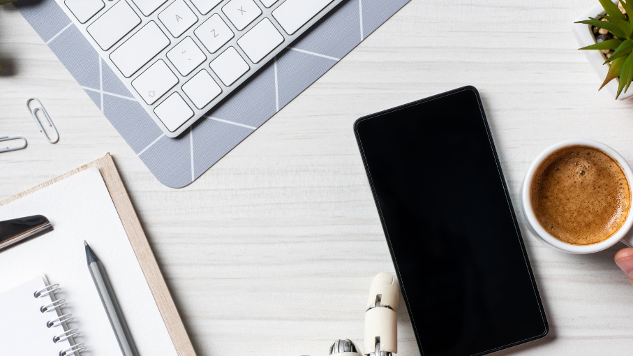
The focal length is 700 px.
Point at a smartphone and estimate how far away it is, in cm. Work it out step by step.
Pixel: (449, 227)
Edges: (414, 102), (488, 352)
Apparent size = √((488 - 414)² + (352 - 102)²) = 261 px
Real size ≈ 15.1 cm
Distance from the camera = focal length · real size / apparent size = 700 · 15.1 / 261 = 40.5 cm
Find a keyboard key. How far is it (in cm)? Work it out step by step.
Pixel: (139, 49)
Edges: (116, 66), (162, 31)
Apparent size = √((162 - 116)² + (66 - 31)²) = 58 px
Real size ≈ 3.3 cm
Distance from the camera = focal length · real size / apparent size = 700 · 3.3 / 58 = 39.8 cm
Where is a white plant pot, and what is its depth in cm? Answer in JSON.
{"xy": [599, 58], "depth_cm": 39.8}
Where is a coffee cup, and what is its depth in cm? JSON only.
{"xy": [584, 208], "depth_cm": 38.6}
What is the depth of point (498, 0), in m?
0.412
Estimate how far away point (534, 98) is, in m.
0.411
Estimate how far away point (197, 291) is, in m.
0.406
